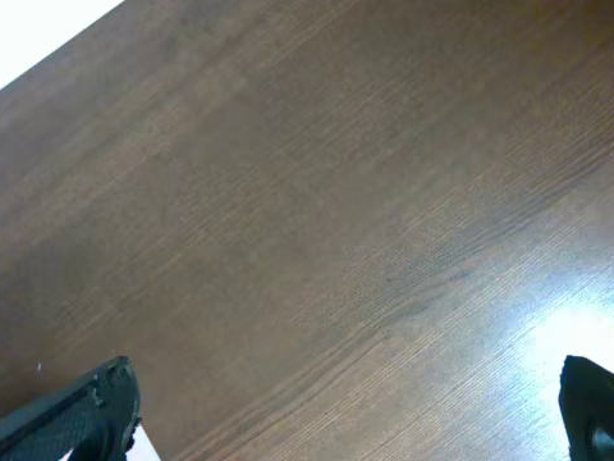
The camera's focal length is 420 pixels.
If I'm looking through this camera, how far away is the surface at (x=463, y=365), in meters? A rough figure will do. 0.37 m
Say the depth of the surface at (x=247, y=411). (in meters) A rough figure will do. 0.38 m
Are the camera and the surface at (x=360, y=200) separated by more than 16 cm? yes
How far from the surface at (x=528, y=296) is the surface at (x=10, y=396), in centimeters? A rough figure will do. 49 cm
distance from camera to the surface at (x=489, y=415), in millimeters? 361 mm
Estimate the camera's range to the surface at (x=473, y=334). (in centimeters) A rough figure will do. 37 cm
